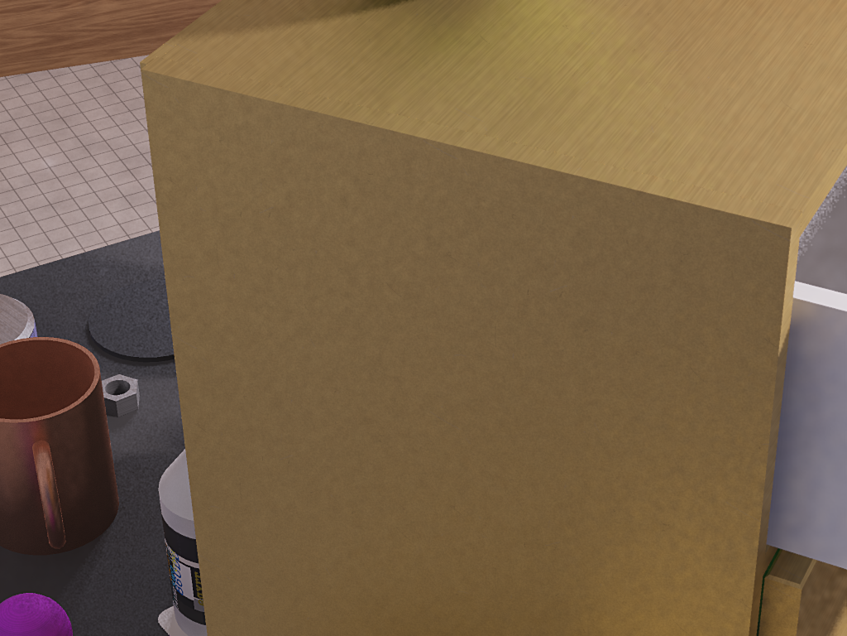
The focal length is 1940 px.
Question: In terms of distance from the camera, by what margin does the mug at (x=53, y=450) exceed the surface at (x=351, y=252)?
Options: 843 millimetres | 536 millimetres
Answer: 536 millimetres

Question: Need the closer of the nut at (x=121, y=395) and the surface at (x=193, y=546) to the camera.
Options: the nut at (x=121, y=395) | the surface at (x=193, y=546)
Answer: the surface at (x=193, y=546)

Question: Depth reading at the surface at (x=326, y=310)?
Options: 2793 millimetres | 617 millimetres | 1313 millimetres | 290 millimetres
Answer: 617 millimetres

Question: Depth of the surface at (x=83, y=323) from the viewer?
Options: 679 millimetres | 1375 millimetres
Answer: 1375 millimetres

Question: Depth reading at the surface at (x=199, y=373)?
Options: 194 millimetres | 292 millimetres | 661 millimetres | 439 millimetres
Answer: 661 millimetres

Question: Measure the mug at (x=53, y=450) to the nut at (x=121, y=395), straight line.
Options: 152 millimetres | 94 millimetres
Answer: 152 millimetres

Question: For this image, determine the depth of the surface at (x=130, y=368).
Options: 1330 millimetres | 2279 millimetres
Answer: 1330 millimetres

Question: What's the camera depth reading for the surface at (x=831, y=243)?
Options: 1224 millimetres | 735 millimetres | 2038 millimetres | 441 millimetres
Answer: 735 millimetres

